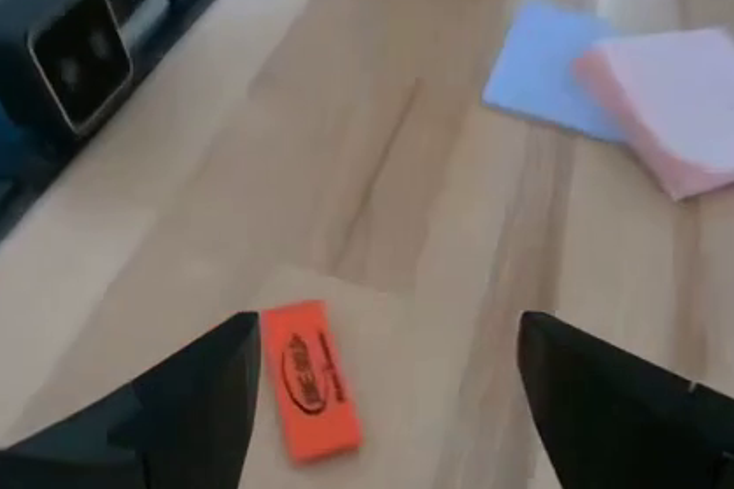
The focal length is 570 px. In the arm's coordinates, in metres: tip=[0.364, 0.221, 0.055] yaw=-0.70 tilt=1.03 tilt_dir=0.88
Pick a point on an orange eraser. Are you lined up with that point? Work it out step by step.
Orange eraser: pixel (309, 381)
Going straight down, the gripper lands at: (374, 441)
Offset right in the image ≈ -0.018 m
Offset up in the image ≈ 0.015 m
Image right, in the arm's axes = (cos(yaw), sin(yaw)) = (cos(-0.70), sin(-0.70)) = (0.765, -0.644)
Image up, in the arm's axes = (-sin(yaw), cos(yaw)) = (0.644, 0.765)
Move = offset right · image right + offset up · image up = -0.018 · (0.765, -0.644) + 0.015 · (0.644, 0.765) = (-0.004, 0.023) m
New position = tip + move = (0.364, 0.221) + (-0.004, 0.023) = (0.360, 0.244) m
Length of the move = √((-0.004)² + 0.023²) = 0.023 m
Lined up (within 0.02 m)? 0.023 ≥ 0.02, so no
